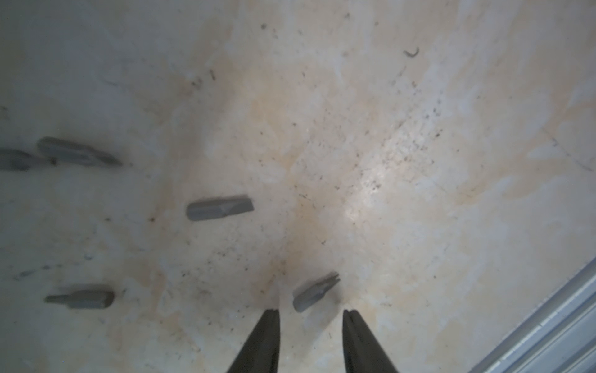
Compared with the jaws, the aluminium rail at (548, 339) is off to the right.
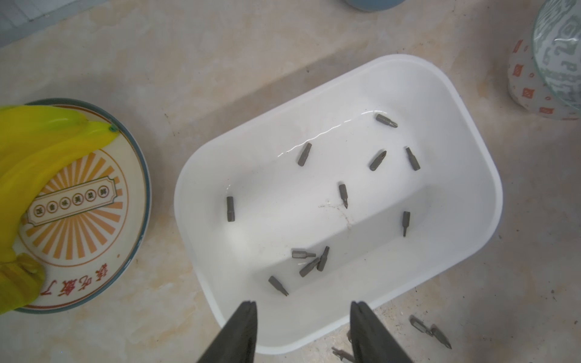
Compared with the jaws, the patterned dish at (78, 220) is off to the left.
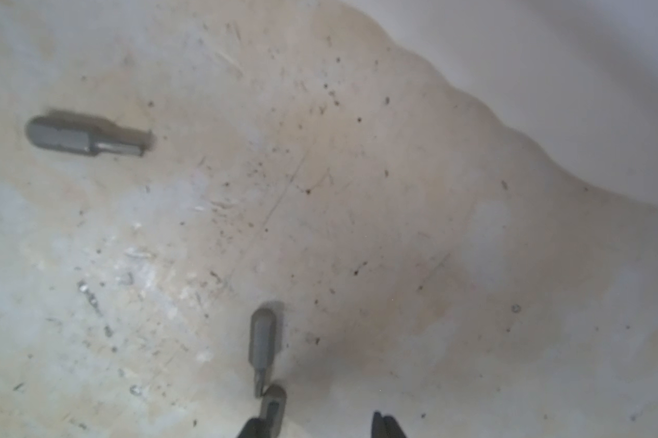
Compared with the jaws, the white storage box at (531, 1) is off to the right.
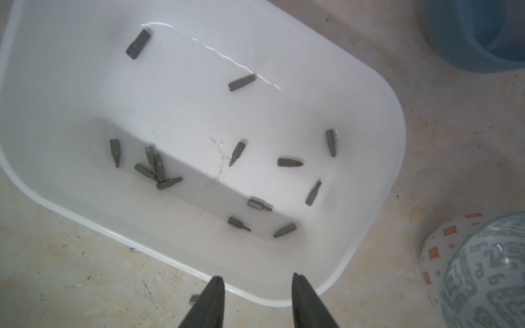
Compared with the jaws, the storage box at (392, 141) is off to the right.
